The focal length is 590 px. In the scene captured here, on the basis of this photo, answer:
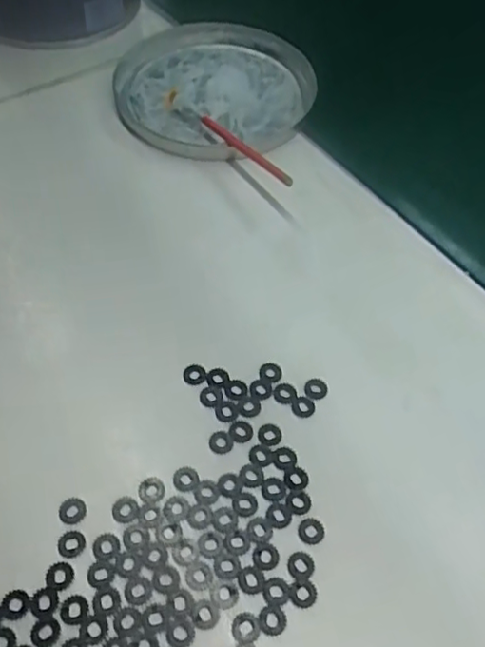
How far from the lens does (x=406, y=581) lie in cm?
22.9

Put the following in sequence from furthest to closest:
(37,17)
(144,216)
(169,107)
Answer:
(37,17) → (169,107) → (144,216)

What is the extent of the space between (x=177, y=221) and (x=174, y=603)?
202 mm

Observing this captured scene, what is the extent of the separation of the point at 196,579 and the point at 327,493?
6.4 centimetres

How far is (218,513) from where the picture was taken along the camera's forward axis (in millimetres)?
238

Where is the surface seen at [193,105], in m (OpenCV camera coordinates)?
(-0.032, -0.143, 0.393)

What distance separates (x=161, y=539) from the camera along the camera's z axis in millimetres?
231

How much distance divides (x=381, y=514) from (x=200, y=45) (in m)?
0.347

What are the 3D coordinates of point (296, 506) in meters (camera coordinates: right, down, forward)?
(0.022, 0.076, 0.243)

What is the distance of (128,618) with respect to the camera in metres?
0.214

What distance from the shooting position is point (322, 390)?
0.275m

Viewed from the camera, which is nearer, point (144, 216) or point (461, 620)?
point (461, 620)

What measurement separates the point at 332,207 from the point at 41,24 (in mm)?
288

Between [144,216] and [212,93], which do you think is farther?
[212,93]

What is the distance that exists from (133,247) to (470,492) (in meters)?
0.209

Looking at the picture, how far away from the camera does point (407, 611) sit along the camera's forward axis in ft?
0.732

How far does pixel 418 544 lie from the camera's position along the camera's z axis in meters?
0.237

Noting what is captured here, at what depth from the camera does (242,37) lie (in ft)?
1.410

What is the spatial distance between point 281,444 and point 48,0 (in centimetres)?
36.4

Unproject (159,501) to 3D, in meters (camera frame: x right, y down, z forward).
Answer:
(-0.034, 0.073, 0.239)

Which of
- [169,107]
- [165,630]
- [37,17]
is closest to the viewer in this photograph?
[165,630]

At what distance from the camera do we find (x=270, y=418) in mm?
265

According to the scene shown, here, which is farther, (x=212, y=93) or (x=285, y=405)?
(x=212, y=93)
